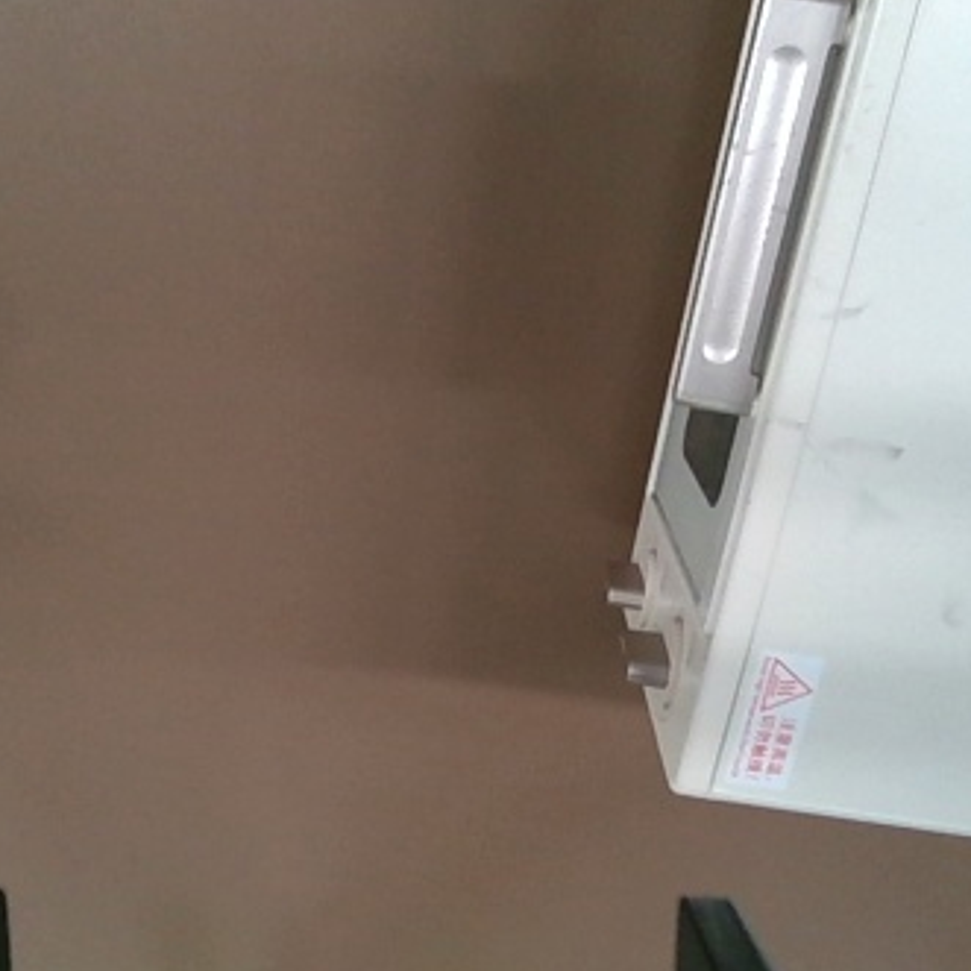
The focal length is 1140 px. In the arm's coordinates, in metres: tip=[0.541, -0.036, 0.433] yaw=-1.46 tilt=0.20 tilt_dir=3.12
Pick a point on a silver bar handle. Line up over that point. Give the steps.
Silver bar handle: pixel (796, 22)
Where the gripper would land: (441, 337)
Gap right in the image ≈ 0.114 m
Gap up in the image ≈ 0.129 m
Image right, in the arm's axes = (cos(yaw), sin(yaw)) = (cos(-1.46), sin(-1.46)) = (0.111, -0.994)
Image up, in the arm's axes = (-sin(yaw), cos(yaw)) = (0.994, 0.111)
Move = gap right × image right + gap up × image up = 0.114 × (0.111, -0.994) + 0.129 × (0.994, 0.111) = (0.141, -0.099) m
New position = tip + move = (0.541, -0.036) + (0.141, -0.099) = (0.682, -0.135) m
Distance to move = √(0.141² + (-0.099)²) = 0.172 m
Lined up already (within 0.02 m)? 0.172 ≥ 0.02, so no
